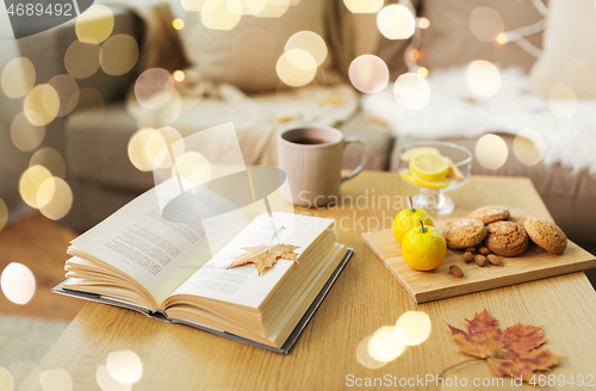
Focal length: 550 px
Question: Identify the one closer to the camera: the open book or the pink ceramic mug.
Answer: The open book and the pink ceramic mug differ in depth, and the closer of them is the open book.

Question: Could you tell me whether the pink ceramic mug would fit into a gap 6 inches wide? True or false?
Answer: true

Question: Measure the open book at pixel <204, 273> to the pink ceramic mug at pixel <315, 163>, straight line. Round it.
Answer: The direct distance between the open book at pixel <204, 273> and the pink ceramic mug at pixel <315, 163> works out to 8 inches.

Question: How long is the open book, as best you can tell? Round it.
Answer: The true length of the open book, not its pixel size, is 10 inches.

